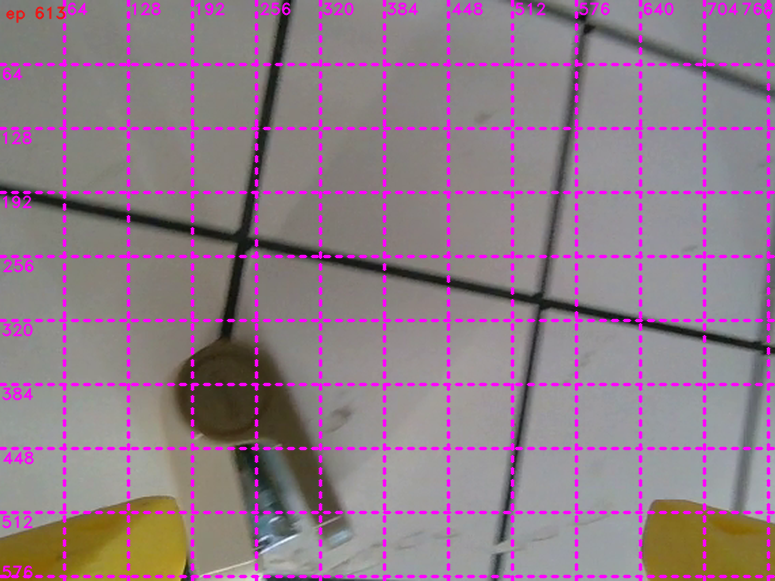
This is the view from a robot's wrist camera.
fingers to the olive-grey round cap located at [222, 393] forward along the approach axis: 42 mm
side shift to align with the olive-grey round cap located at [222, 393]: left: 47 mm
